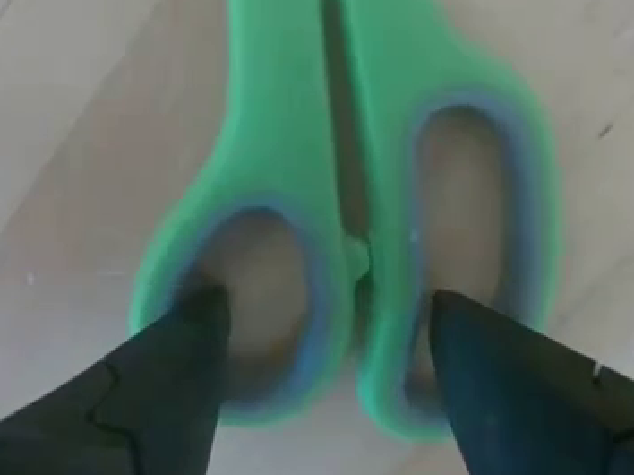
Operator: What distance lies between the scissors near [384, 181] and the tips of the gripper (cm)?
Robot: 3.1
